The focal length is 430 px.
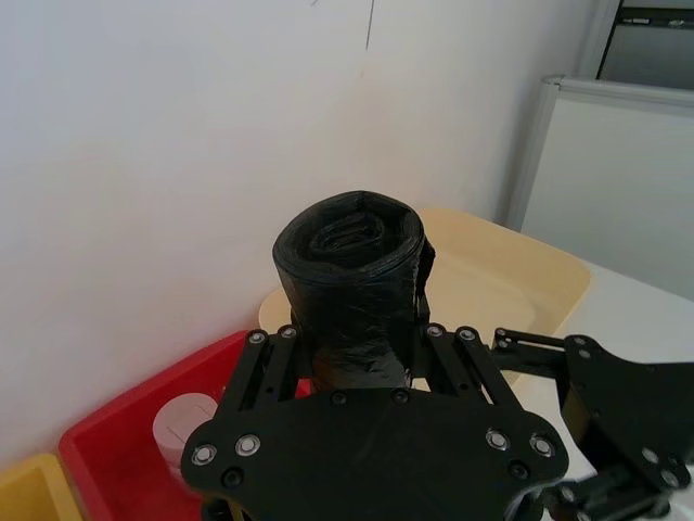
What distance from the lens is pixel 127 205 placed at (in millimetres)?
309

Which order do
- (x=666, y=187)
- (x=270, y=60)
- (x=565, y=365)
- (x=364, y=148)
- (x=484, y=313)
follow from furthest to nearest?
1. (x=666, y=187)
2. (x=484, y=313)
3. (x=364, y=148)
4. (x=270, y=60)
5. (x=565, y=365)

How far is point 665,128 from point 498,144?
27.5cm

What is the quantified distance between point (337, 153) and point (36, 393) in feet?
1.126

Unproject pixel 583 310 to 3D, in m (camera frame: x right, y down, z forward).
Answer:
(0.352, 0.073, 0.626)

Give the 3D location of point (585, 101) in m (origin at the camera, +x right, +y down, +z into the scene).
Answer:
(0.447, -0.299, 0.790)

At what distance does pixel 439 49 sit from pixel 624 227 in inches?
22.02

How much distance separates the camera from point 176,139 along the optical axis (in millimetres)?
317

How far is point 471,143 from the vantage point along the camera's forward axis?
711 mm

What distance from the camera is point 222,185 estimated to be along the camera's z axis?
14.50 inches

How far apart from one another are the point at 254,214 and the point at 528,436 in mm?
343

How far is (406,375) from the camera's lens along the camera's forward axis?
0.162 m

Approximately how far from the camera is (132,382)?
1.219 ft

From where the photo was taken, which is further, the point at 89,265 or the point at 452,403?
the point at 89,265

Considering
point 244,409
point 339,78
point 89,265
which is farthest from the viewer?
point 339,78

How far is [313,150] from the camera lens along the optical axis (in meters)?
0.436

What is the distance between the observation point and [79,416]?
340 millimetres

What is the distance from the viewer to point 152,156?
309mm

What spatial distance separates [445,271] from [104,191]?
487mm

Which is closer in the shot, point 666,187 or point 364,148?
point 364,148

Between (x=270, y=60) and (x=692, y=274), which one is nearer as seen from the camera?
(x=270, y=60)

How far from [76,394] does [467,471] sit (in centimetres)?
33.7

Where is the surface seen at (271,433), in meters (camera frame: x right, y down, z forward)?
(-0.020, 0.047, 0.117)
